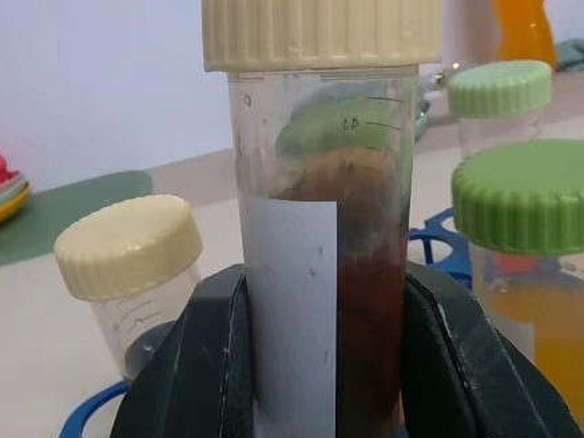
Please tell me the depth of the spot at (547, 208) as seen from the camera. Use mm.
The spot at (547, 208) sits about 95 mm away.
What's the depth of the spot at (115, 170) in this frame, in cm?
It's roughly 66.4 cm from the lens.
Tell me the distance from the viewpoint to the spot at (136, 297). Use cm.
Approximately 12.6 cm.
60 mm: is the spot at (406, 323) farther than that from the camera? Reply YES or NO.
YES
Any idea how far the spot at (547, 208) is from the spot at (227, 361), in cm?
6.4 cm or so.
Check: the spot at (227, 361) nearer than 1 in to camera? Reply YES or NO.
NO
